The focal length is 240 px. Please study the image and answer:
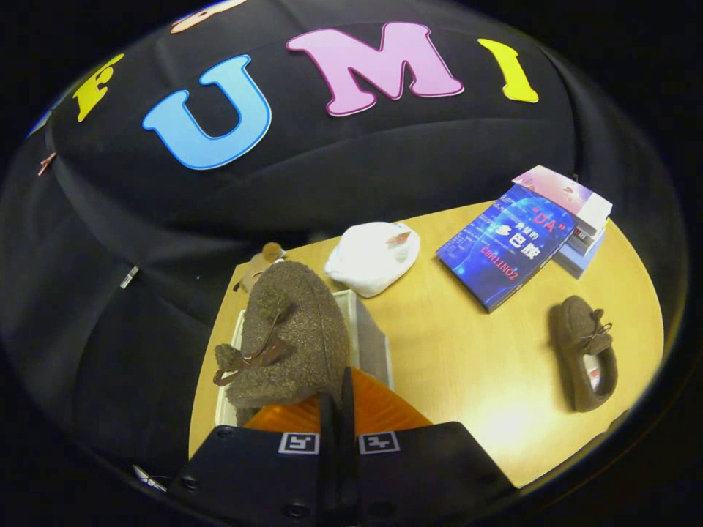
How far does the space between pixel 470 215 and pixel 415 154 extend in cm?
22.7

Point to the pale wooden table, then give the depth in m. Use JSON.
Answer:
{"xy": [465, 366], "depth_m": 0.319}

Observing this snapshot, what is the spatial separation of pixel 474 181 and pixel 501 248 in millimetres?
354

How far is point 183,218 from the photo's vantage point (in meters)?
0.644

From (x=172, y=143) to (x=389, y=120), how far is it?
56.6 centimetres

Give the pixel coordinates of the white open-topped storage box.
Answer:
(370,333)

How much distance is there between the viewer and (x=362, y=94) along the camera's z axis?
417 mm

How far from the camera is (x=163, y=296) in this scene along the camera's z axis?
0.754m

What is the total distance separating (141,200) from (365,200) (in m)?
0.739

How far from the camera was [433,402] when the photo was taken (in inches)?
11.65

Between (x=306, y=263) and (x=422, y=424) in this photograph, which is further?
(x=306, y=263)

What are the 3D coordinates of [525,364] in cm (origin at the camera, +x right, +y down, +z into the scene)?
(28.1, 17.8, 27.5)

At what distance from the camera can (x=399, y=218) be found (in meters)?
0.702

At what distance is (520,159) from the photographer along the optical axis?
54.8cm

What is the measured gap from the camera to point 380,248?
1.357ft

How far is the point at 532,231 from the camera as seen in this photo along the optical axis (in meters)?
0.353

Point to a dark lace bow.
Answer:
(262, 356)

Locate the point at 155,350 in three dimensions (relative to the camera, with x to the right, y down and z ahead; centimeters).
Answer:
(-74.4, 37.2, 62.9)

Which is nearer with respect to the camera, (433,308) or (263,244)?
(433,308)

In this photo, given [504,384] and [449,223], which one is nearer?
[504,384]
